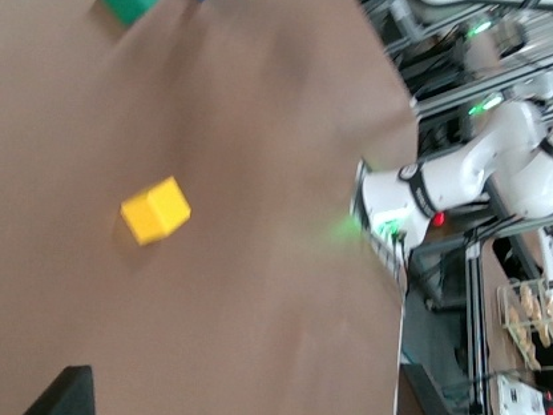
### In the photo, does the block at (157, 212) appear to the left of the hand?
Yes.

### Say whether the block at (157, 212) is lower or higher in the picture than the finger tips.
Higher.

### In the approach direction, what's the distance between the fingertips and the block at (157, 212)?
41.2 centimeters.

